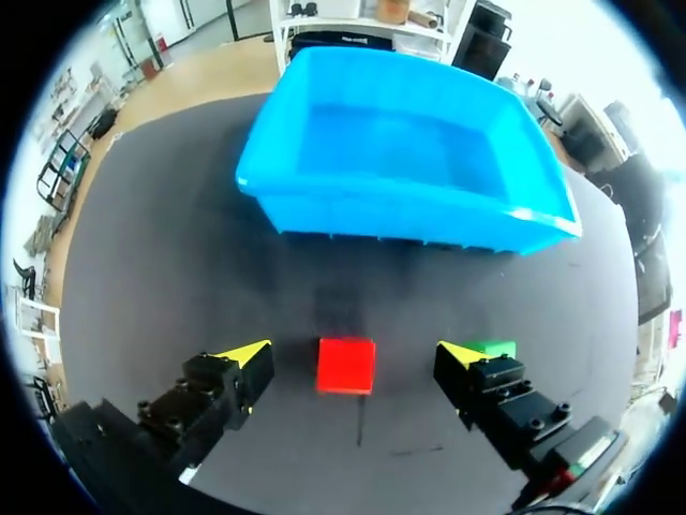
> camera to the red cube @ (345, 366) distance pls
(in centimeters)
approx. 11 centimeters
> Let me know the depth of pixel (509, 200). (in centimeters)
approx. 18 centimeters
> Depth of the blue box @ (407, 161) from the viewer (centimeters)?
approx. 18 centimeters
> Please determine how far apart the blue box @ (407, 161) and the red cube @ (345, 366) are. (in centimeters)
approx. 17 centimeters
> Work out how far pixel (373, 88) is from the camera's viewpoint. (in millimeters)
approx. 172 millimeters
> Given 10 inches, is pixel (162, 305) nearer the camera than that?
yes
